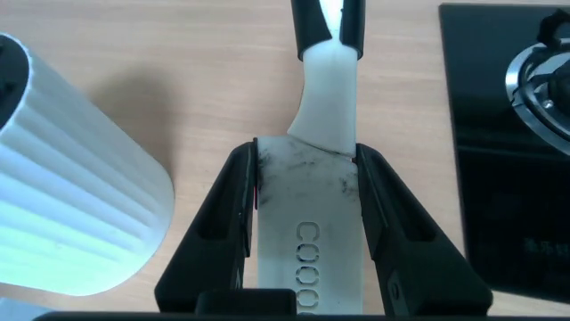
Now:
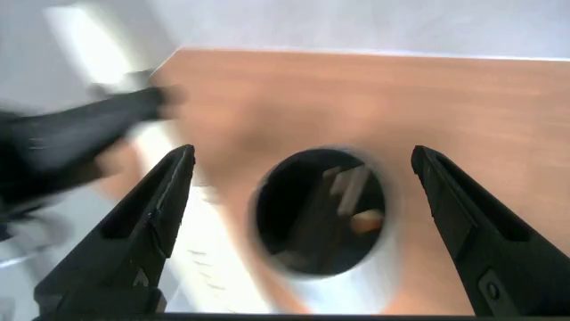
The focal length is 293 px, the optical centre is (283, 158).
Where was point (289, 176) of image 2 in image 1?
out of view
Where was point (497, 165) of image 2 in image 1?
[276, 85]
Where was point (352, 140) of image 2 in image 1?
[132, 78]
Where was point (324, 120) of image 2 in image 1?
[101, 59]
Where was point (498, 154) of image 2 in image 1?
[277, 75]
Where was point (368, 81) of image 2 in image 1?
[157, 13]
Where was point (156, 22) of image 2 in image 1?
out of view
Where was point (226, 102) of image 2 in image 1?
out of view
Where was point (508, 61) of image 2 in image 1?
out of view
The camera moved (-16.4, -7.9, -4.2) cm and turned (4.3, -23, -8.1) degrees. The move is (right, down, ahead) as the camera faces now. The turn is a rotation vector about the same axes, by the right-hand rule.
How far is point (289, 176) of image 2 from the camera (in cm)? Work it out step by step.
In image 1: out of view, so can't triangulate
Depth by eye ≈ 33.5 cm
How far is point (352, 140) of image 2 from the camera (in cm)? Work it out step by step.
In image 1: (132, 78)
Lens distortion: small
Without the rotation = (132, 78) rotated by (-4.3, 23, 8.1) degrees = (272, 98)
Parallax in x = 272 - 352 = -80 px
Pixels from centre = 272 - 283 = -11 px
Depth = (focal length × move right - pixels from centre × move ahead) / parallax = (293 × (-16.4) - (-11) × (-4.2)) / (-80) = (-4805.2 - 46.2) / (-80) = -4851.4 / (-80) = 60.6 cm
